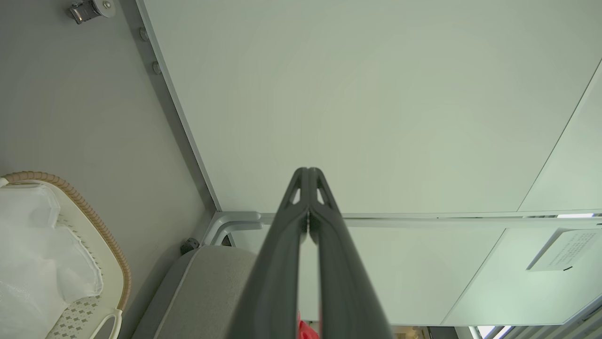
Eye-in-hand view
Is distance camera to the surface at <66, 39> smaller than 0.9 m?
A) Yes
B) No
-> A)
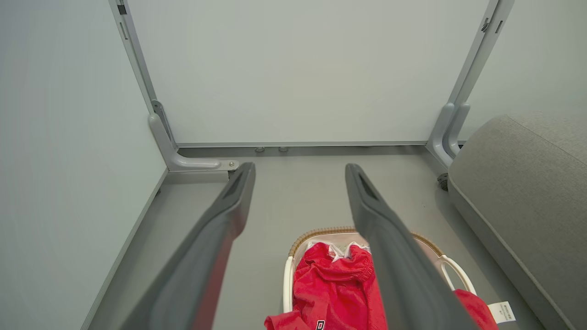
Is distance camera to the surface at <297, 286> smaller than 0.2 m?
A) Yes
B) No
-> B)
